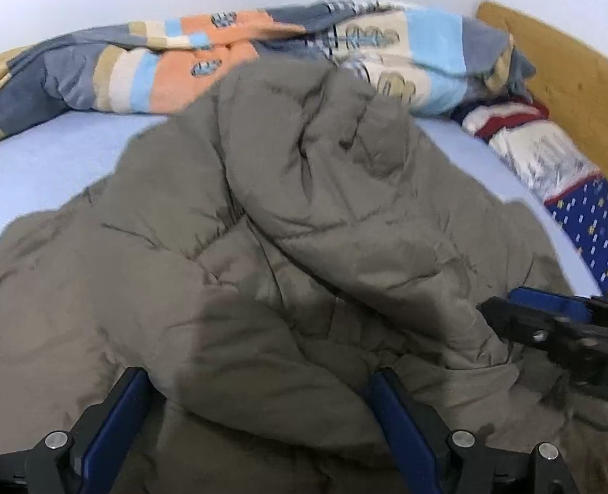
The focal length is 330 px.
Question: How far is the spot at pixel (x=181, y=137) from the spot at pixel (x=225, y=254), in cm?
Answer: approximately 6.4 centimeters

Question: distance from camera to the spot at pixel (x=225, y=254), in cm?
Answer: approximately 12.0 centimeters

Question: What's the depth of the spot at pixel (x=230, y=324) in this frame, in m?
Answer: approximately 0.096 meters

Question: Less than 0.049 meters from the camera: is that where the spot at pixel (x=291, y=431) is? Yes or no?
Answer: no

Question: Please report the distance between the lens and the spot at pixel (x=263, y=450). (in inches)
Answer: approximately 3.6 inches

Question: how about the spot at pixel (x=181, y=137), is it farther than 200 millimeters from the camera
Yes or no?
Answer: no

